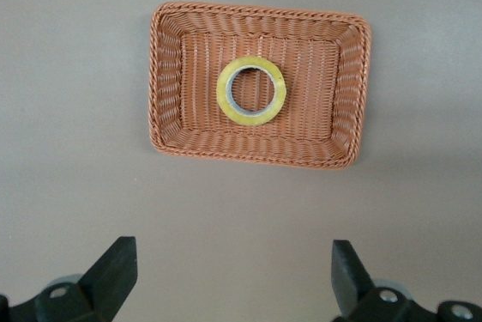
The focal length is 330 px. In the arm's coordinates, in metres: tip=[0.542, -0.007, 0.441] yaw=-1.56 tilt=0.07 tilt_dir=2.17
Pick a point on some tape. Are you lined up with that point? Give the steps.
Tape: pixel (246, 118)
Spot straight below the gripper: (264, 135)
Error right in the picture ≈ -0.028 m
Error up in the picture ≈ 0.036 m
Picture right, in the arm's axes = (cos(yaw), sin(yaw)) = (cos(-1.56), sin(-1.56)) = (0.011, -1.000)
Picture up, in the arm's axes = (-sin(yaw), cos(yaw)) = (1.000, 0.011)
Move = error right × picture right + error up × picture up = -0.028 × (0.011, -1.000) + 0.036 × (1.000, 0.011) = (0.036, 0.028) m
New position = tip + move = (0.542, -0.007) + (0.036, 0.028) = (0.578, 0.021) m
Distance to move = √(0.036² + 0.028²) = 0.046 m
Lined up (within 0.02 m)? 0.046 ≥ 0.02, so no
